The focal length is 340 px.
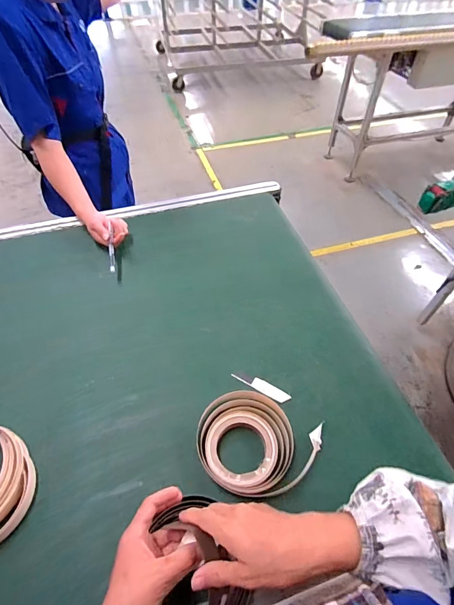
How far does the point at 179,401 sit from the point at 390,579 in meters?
0.380

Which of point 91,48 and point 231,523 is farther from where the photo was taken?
point 91,48

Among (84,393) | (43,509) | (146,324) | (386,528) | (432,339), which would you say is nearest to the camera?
(386,528)

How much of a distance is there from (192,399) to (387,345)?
61.08 inches

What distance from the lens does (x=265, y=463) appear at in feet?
1.632

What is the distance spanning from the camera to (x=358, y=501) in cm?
34.4

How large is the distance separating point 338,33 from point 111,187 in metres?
1.960

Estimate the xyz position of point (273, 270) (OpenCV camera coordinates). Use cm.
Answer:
(10.3, -7.2, 74.7)

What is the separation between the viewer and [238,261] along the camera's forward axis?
0.769m

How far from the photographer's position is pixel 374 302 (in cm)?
193.3

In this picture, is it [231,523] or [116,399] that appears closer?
[231,523]

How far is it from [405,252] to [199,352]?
2.129 metres

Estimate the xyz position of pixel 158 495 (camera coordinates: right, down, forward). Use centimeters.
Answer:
(-7.9, 22.2, 38.5)

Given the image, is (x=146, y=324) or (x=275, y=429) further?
(x=146, y=324)

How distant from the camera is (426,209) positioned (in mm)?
993

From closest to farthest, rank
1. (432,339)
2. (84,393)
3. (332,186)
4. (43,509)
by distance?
(43,509) < (84,393) < (432,339) < (332,186)

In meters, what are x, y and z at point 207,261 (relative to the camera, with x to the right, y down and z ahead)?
(-0.045, -0.096, 0.782)

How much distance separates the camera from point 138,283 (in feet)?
2.465

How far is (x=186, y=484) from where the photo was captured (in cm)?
50.4

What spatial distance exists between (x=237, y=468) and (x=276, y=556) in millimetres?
202

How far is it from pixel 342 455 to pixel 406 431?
0.396 ft

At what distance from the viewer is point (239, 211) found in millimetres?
863

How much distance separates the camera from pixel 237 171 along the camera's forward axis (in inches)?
109.48
